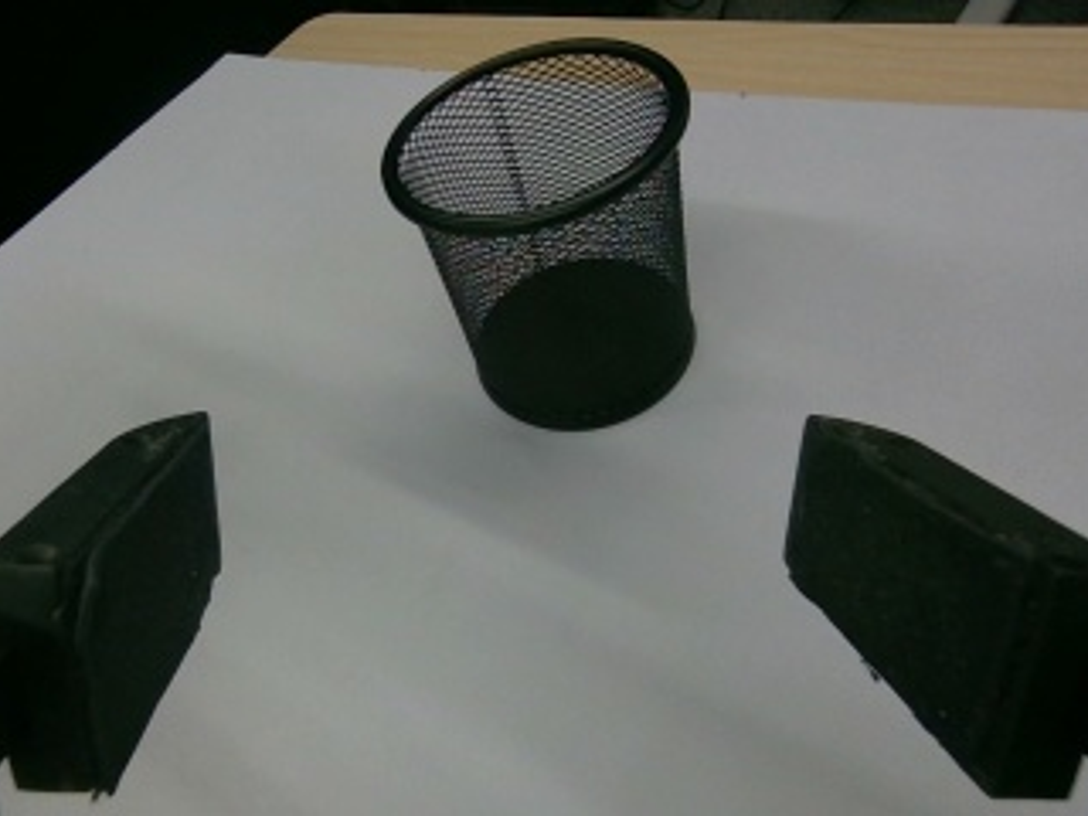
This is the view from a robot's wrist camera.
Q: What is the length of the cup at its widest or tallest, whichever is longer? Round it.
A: 13 centimeters.
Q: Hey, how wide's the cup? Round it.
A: 8 centimeters.
